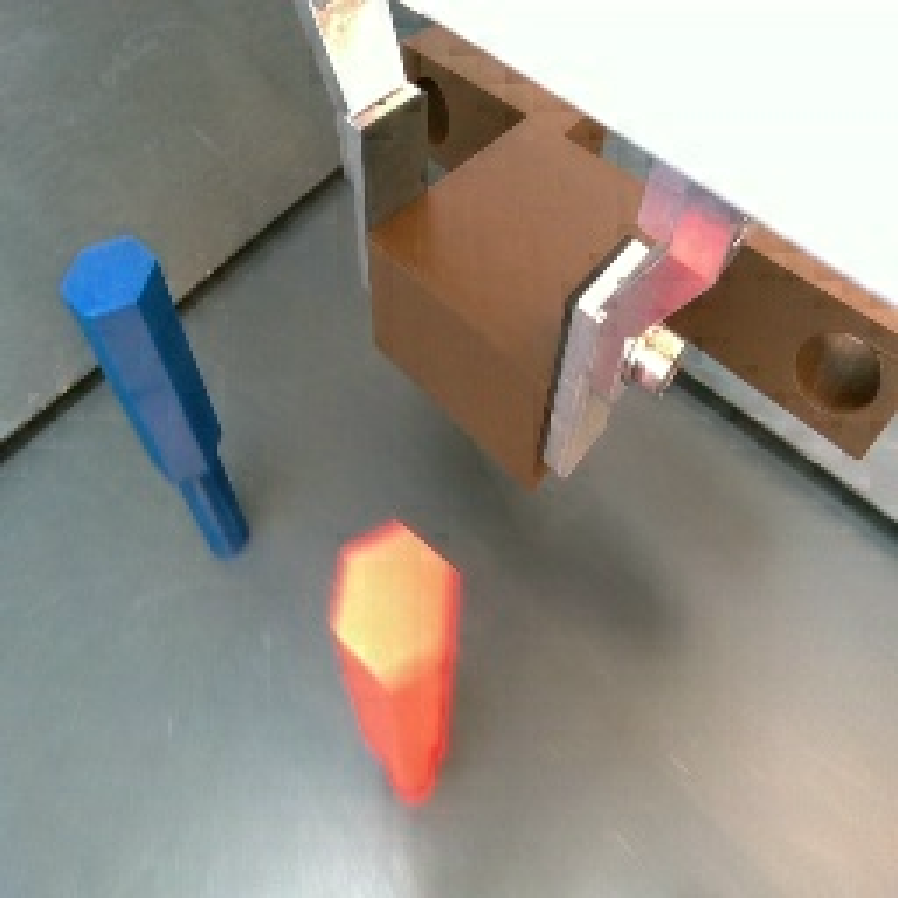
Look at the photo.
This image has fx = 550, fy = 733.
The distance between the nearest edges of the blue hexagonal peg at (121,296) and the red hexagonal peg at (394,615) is 73mm.
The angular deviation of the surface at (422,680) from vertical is 0 deg.
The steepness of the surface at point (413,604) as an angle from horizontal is 2 deg.
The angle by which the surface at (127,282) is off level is 1 deg.
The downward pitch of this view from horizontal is 54 deg.
